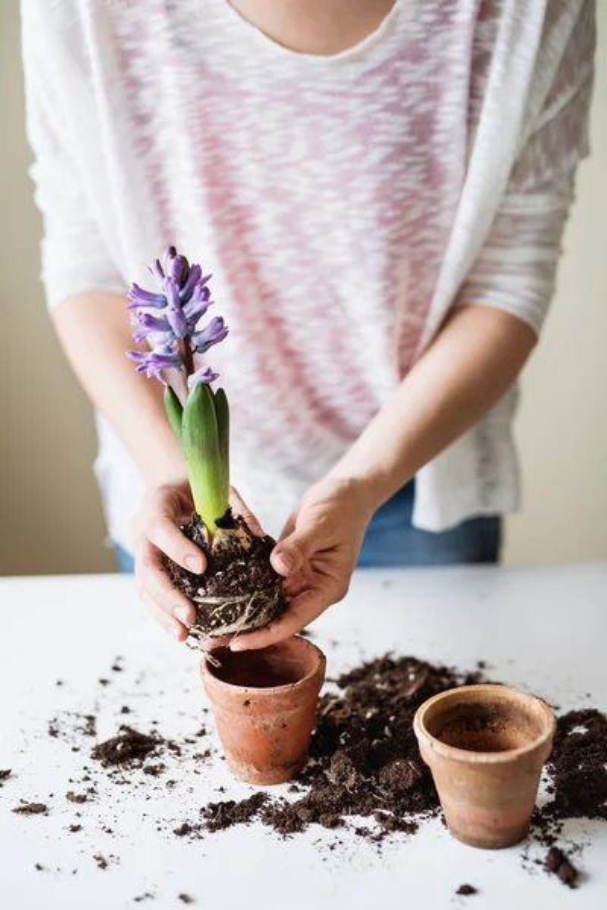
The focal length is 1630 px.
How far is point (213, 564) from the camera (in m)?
1.183
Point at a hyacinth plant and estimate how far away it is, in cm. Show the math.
Location: (204, 452)
Edges: (167, 249), (240, 631)
Apparent size = sqrt((240 - 167)^2 + (631 - 249)^2) = 389 px
Real size ≈ 27.7 cm
Depth = focal length * real size / apparent size = 1630 * 27.7 / 389 = 116.1 cm
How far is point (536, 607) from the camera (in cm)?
142.3
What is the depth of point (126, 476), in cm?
154.0
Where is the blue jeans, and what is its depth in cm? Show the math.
Location: (408, 539)
Edges: (117, 551), (500, 536)
Apparent size = sqrt((500 - 117)^2 + (551 - 536)^2) = 383 px
Real size ≈ 36.3 cm
Depth = focal length * real size / apparent size = 1630 * 36.3 / 383 = 154.5 cm
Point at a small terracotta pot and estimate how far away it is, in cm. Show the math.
Location: (486, 759)
Edges: (478, 686), (495, 848)
Apparent size = sqrt((495 - 478)^2 + (848 - 686)^2) = 163 px
Real size ≈ 11.0 cm
Depth = focal length * real size / apparent size = 1630 * 11.0 / 163 = 110.0 cm
